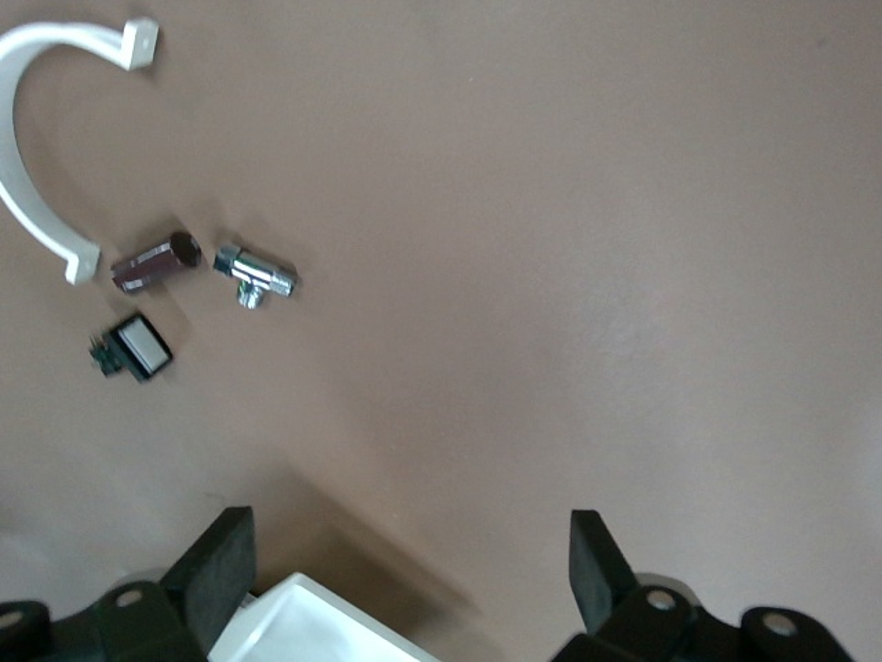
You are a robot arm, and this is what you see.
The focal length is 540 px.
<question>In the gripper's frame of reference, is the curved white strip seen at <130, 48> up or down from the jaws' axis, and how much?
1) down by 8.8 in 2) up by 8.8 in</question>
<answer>2</answer>
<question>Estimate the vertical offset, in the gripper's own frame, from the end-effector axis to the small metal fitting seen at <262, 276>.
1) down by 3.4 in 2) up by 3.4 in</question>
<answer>2</answer>
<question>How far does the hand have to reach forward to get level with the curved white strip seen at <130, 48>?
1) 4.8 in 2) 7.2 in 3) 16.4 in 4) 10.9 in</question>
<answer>2</answer>
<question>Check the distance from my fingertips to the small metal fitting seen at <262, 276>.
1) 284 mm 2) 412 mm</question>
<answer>1</answer>
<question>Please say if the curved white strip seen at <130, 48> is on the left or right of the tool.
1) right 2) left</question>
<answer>2</answer>
